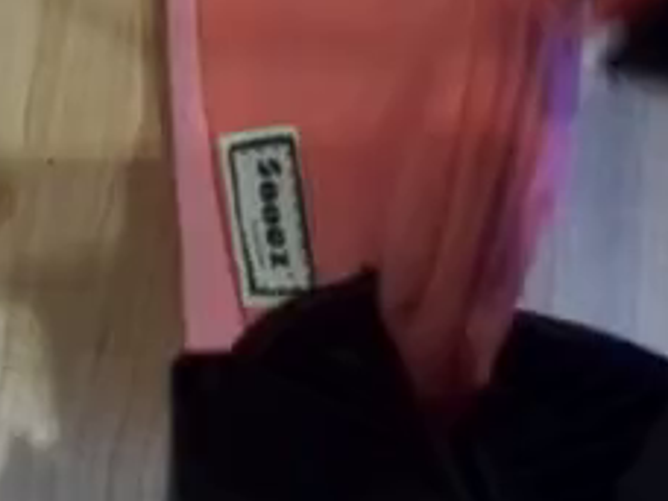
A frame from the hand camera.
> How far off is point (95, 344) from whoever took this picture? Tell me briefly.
Depth: 25.0 cm.
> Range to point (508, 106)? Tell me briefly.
Somewhere near 17.7 cm.
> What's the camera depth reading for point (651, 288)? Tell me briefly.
Roughly 29.6 cm.
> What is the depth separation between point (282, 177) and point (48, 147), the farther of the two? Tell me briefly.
It's 5.0 cm deeper.
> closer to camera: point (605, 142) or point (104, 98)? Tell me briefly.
Point (104, 98) is in front.
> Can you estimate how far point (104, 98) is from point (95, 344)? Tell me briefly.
Around 6.0 cm.
